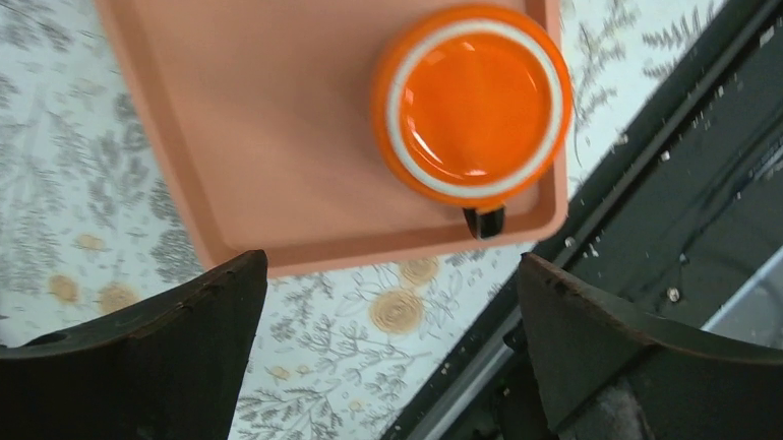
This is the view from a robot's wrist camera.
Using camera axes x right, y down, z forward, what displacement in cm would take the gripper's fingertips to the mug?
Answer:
(3.3, -6.5, 2.4)
